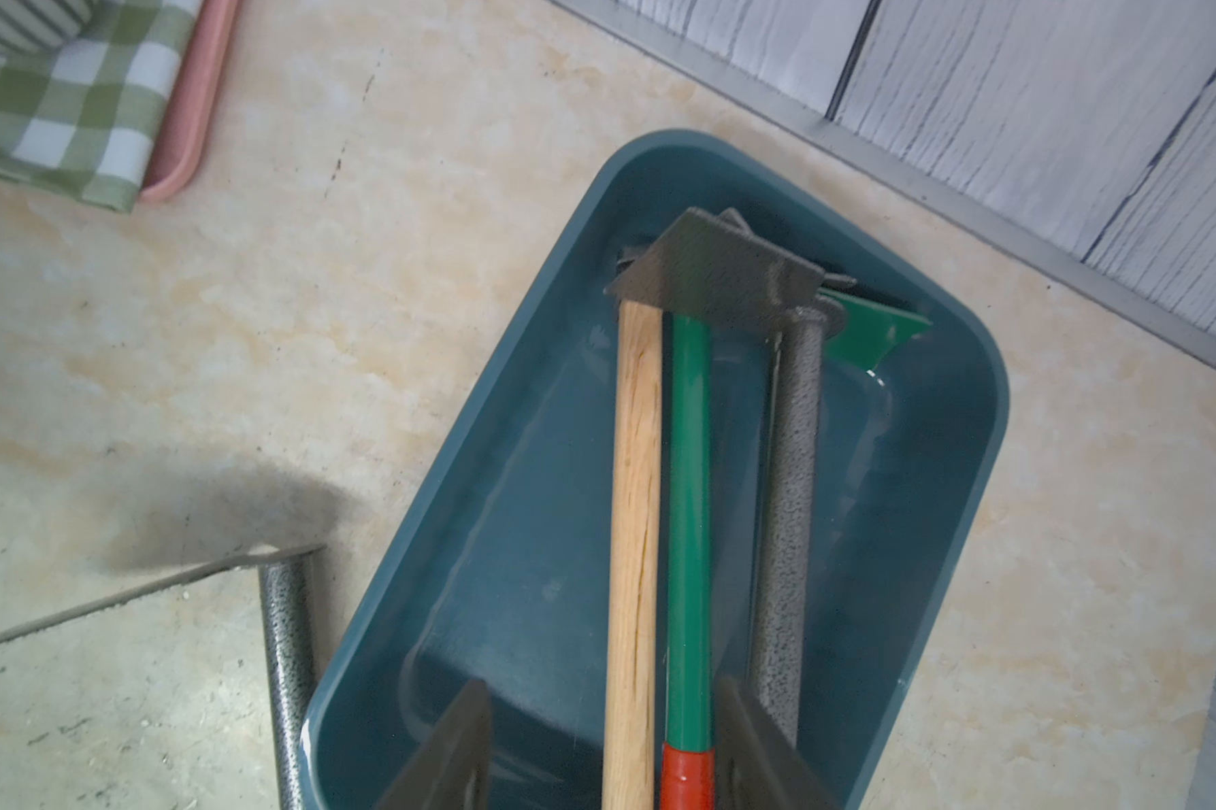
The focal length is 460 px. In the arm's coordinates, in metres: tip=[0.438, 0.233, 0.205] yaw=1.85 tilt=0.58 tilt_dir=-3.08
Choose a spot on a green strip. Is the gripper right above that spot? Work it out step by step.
Green strip: pixel (692, 349)
Where the gripper would land: (569, 543)
Offset right in the image: about 0.064 m
Offset up in the image: about 0.102 m
Image right, in the arm's axes = (cos(yaw), sin(yaw)) = (cos(1.85), sin(1.85)) = (-0.276, 0.961)
Image up, in the arm's axes = (-sin(yaw), cos(yaw)) = (-0.961, -0.276)
Move = offset right * image right + offset up * image up = 0.064 * (-0.276, 0.961) + 0.102 * (-0.961, -0.276) = (-0.116, 0.033) m
Goal = tip + move = (0.438, 0.233) + (-0.116, 0.033) = (0.322, 0.266) m
Length of the move = sqrt((-0.116)^2 + 0.033^2) = 0.121 m
Lined up (within 0.02 m)? 0.121 >= 0.02, so no
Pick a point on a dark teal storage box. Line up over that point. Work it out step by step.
Dark teal storage box: pixel (488, 593)
Where the gripper would land: (569, 543)
Offset right in the image: about -0.047 m
Offset up in the image: about -0.026 m
Image right, in the arm's axes = (cos(yaw), sin(yaw)) = (cos(1.85), sin(1.85)) = (-0.276, 0.961)
Image up, in the arm's axes = (-sin(yaw), cos(yaw)) = (-0.961, -0.276)
Move = offset right * image right + offset up * image up = -0.047 * (-0.276, 0.961) + (-0.026) * (-0.961, -0.276) = (0.038, -0.038) m
Goal = tip + move = (0.438, 0.233) + (0.038, -0.038) = (0.476, 0.195) m
Length of the move = sqrt(0.038^2 + (-0.038)^2) = 0.054 m
Lined up before the move (within 0.02 m)? 0.054 >= 0.02, so no
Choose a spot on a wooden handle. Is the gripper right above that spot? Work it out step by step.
Wooden handle: pixel (637, 443)
Where the gripper would land: (569, 543)
Offset right in the image: about 0.032 m
Offset up in the image: about 0.054 m
Image right, in the arm's axes = (cos(yaw), sin(yaw)) = (cos(1.85), sin(1.85)) = (-0.276, 0.961)
Image up, in the arm's axes = (-sin(yaw), cos(yaw)) = (-0.961, -0.276)
Move = offset right * image right + offset up * image up = 0.032 * (-0.276, 0.961) + 0.054 * (-0.961, -0.276) = (-0.061, 0.016) m
Goal = tip + move = (0.438, 0.233) + (-0.061, 0.016) = (0.377, 0.249) m
Length of the move = sqrt((-0.061)^2 + 0.016^2) = 0.063 m
Lined up (within 0.02 m)? 0.063 >= 0.02, so no
